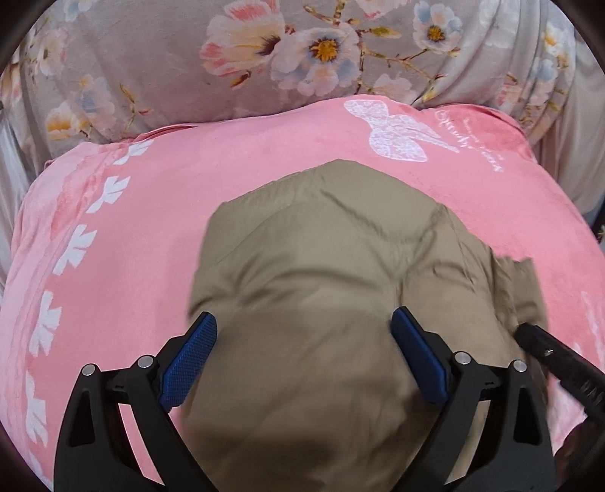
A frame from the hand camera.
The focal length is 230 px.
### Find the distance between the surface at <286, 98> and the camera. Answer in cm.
Roughly 48.1 centimetres from the viewpoint.

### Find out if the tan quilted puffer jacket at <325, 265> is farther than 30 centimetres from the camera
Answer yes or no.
No.

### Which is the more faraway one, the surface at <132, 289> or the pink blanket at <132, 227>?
Probably the pink blanket at <132, 227>.

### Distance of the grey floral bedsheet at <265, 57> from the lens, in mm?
Looks like 361 millimetres.

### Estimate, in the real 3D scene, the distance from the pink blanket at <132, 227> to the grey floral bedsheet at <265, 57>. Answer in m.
roughly 0.411 metres

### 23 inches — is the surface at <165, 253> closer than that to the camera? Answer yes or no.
Yes.

